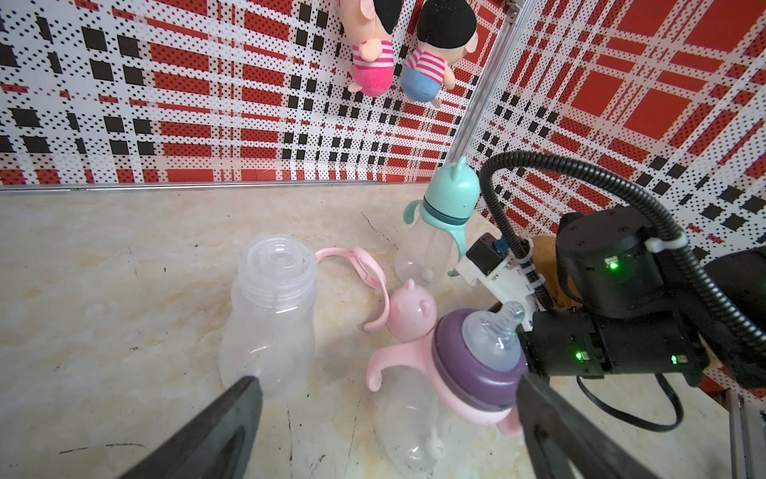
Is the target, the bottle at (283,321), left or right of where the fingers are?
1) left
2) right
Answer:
1
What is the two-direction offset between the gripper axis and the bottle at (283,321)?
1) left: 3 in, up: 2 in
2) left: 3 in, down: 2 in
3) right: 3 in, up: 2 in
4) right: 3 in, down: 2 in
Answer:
2
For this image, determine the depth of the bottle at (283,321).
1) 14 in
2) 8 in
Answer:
2
